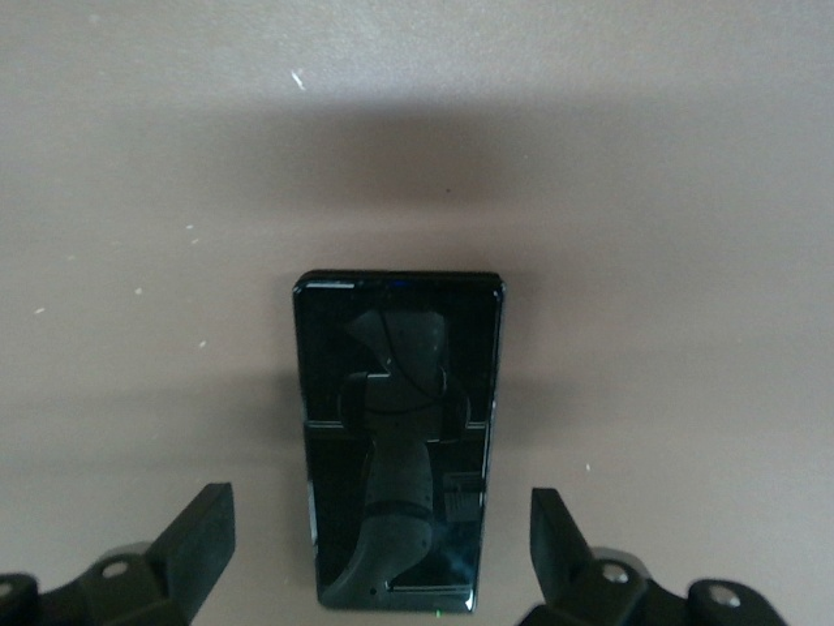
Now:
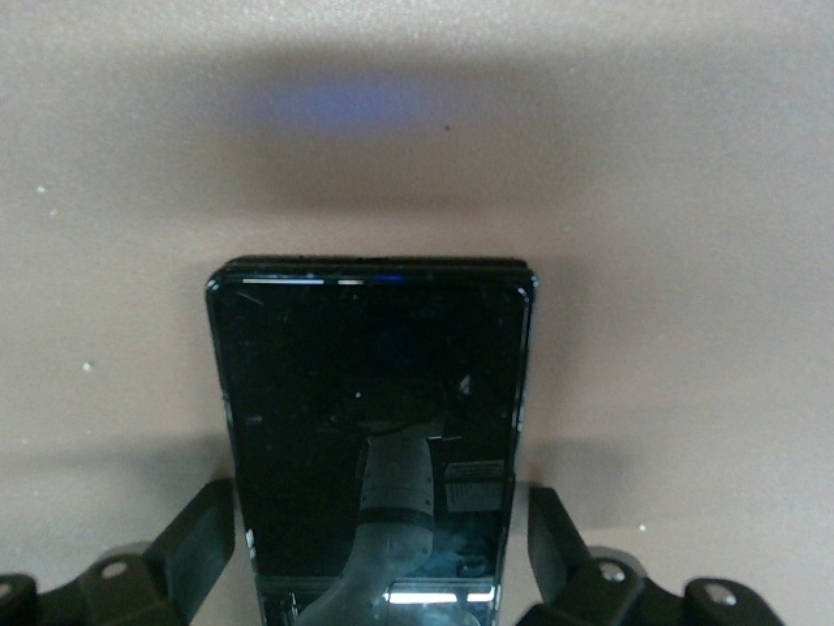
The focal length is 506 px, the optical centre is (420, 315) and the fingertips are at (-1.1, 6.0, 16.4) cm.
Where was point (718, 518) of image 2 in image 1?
[656, 469]
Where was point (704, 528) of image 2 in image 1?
[644, 478]
